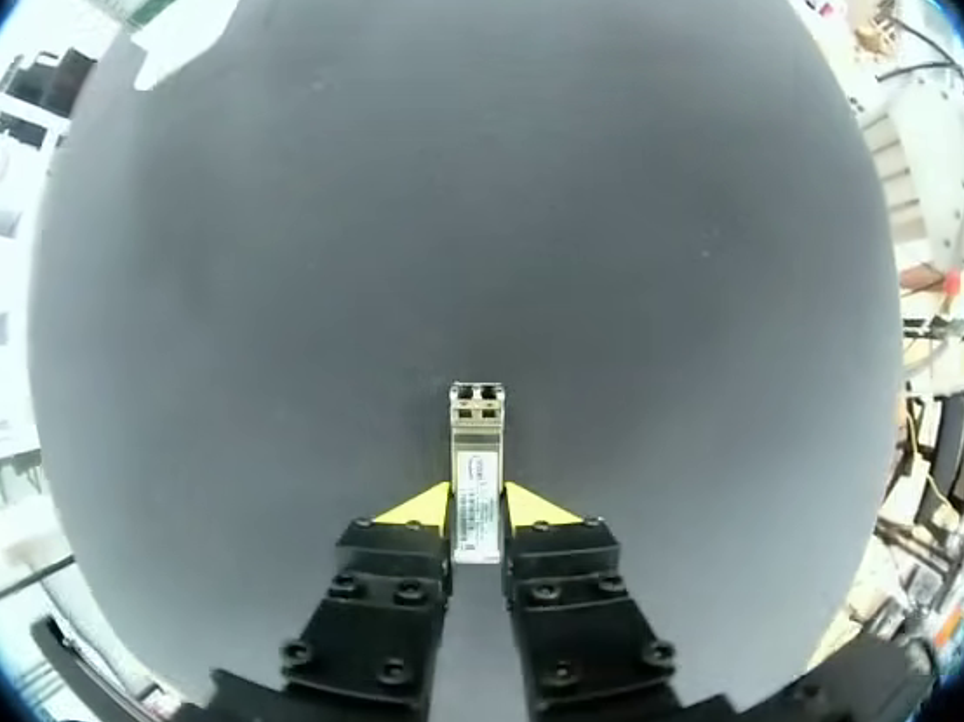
In this image, is the optical module located at 475,442 narrower than 26 mm? (Y/N)
Answer: Y.
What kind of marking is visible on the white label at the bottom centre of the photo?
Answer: Small dark printed text and codes
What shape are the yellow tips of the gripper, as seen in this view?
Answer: Triangular
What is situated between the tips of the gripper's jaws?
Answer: A small metallic optical transceiver module
What's the camera's distance to the optical module located at 475,442?
Answer: Approximately 98 mm.
